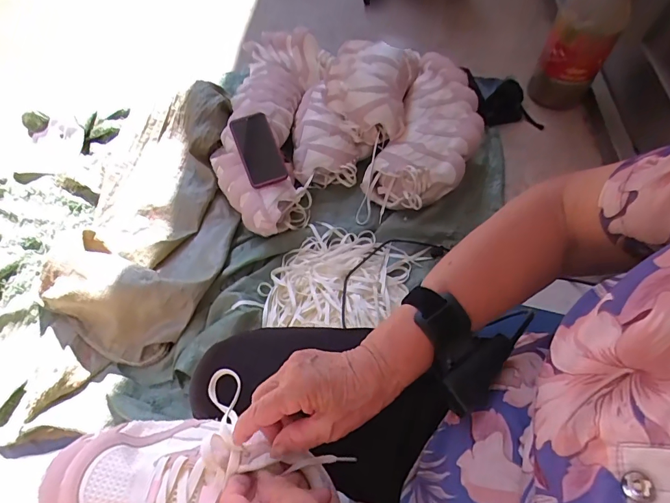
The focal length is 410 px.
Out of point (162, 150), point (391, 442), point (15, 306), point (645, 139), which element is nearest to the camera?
point (391, 442)

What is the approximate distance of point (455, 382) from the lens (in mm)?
310

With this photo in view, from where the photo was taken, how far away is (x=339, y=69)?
3.109ft

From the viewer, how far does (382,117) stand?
91.6cm

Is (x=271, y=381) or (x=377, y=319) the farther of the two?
(x=377, y=319)

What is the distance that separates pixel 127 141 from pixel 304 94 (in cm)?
45.0

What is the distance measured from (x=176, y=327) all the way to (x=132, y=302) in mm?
90

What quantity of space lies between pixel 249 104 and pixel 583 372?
854 mm

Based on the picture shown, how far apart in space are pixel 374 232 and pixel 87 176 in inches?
27.05

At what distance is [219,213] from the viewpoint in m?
0.906

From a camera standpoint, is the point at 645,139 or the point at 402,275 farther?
the point at 645,139

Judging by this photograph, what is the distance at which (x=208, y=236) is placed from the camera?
34.31 inches

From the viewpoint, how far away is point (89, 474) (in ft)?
1.042

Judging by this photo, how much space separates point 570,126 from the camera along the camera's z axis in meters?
1.121

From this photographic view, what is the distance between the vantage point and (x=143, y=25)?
4.398ft

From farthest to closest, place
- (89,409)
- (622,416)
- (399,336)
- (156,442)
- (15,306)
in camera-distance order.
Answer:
(15,306) → (89,409) → (156,442) → (399,336) → (622,416)

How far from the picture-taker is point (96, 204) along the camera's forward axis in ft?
3.074

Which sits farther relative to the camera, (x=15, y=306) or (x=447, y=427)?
(x=15, y=306)

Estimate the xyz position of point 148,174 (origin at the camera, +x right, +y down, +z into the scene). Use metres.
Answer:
(-0.437, -0.181, 0.957)

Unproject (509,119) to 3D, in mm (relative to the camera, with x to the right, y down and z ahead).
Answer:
(492, -371, 1151)

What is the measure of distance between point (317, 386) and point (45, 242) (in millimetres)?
860

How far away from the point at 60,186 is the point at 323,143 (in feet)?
2.103

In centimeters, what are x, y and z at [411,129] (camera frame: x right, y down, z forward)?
(17.8, -28.2, 94.3)
